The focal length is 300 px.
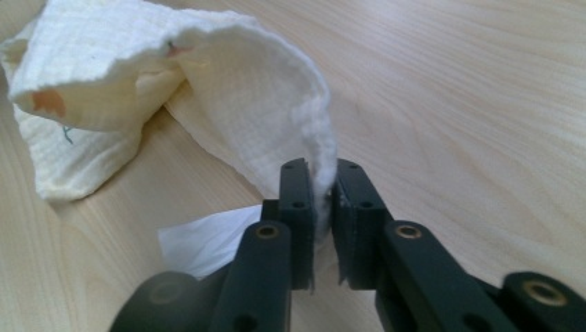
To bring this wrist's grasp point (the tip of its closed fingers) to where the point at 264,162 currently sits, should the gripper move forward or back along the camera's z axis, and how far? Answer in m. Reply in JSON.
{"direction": "forward", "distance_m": 0.047}

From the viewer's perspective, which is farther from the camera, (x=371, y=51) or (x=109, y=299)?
(x=371, y=51)

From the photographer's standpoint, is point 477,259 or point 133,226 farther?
point 133,226

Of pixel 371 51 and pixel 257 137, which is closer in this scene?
pixel 257 137

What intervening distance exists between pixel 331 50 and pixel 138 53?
0.442ft

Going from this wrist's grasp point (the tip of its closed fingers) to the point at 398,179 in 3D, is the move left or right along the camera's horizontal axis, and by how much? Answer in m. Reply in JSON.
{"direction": "right", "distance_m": 0.046}

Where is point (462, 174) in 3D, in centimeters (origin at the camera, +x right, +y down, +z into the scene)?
(8.5, 0.5, 15.1)

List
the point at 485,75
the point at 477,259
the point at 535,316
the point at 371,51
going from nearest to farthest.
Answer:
1. the point at 535,316
2. the point at 477,259
3. the point at 485,75
4. the point at 371,51

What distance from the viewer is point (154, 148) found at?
0.635 feet

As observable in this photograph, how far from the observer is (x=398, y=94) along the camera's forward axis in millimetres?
183

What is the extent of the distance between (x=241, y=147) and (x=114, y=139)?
84mm

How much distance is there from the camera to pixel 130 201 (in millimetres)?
175

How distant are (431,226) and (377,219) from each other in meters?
0.079

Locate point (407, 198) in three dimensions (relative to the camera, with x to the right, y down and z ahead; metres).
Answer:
(0.057, 0.016, 0.149)

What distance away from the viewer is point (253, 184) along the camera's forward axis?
6.53 inches

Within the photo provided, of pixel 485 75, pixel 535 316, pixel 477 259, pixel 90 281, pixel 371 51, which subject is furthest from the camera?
pixel 371 51

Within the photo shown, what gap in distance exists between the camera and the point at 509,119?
16.2cm

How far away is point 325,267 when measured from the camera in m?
0.130

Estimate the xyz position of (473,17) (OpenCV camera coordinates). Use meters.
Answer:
(0.126, -0.103, 0.208)

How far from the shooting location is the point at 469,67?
186 mm

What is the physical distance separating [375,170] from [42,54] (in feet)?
0.541

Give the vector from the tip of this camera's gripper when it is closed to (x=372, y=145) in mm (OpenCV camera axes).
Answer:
(36, -17, 55)

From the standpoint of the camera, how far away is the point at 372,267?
78 millimetres

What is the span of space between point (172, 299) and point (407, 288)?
0.044m

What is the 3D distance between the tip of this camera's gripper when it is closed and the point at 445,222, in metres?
0.072

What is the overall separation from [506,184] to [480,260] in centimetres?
4.2

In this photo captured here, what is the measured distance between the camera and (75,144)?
18.6cm
